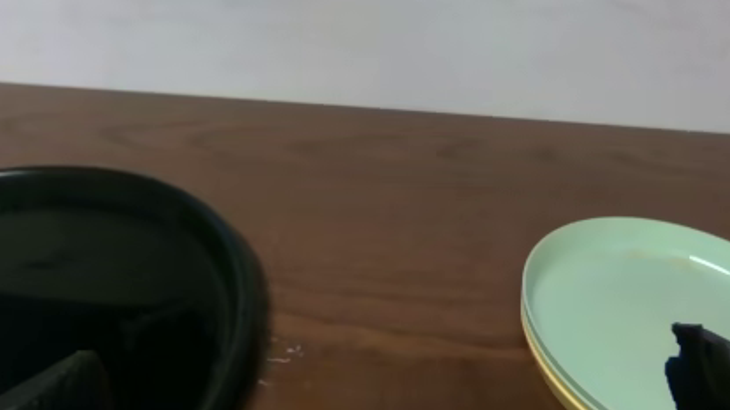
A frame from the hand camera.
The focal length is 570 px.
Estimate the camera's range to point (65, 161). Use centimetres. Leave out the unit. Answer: 51.3
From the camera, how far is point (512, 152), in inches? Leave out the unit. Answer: 21.5
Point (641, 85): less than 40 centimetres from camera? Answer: No.
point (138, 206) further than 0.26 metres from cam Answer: Yes.
